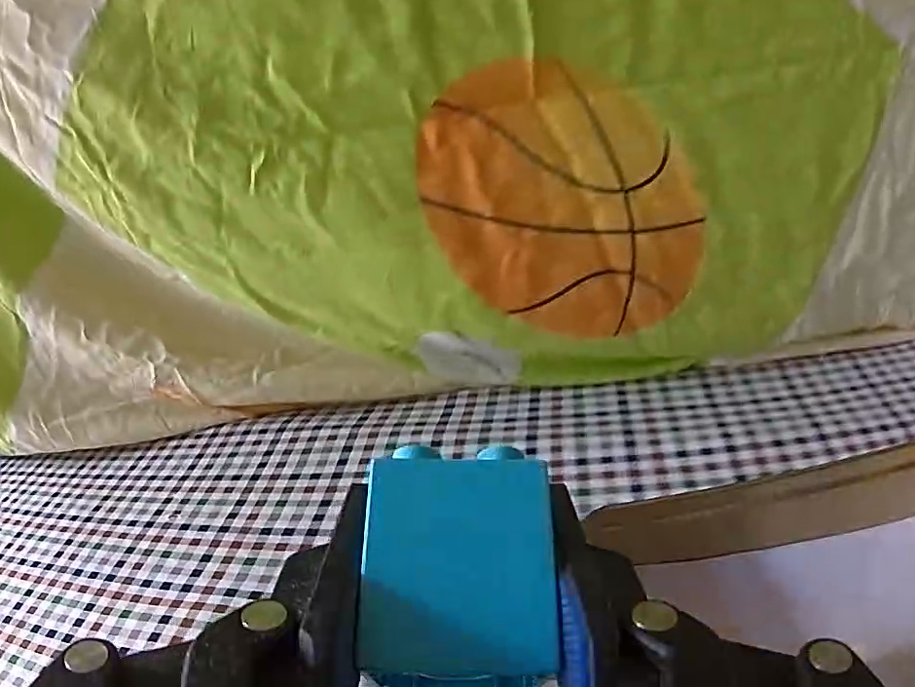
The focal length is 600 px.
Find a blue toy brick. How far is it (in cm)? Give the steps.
Location: (457, 568)
Edge pixels: (361, 569), (556, 569)
Apparent span = 556 − 361 = 195 px
Physical span ≈ 3.3 cm
Depth = focal length × physical span / apparent span = 600 × 3.3 / 195 = 10.2 cm
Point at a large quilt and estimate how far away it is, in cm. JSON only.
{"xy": [446, 16], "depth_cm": 27.0}
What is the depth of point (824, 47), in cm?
26.3
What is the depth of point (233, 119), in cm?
29.3
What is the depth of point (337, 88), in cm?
28.6
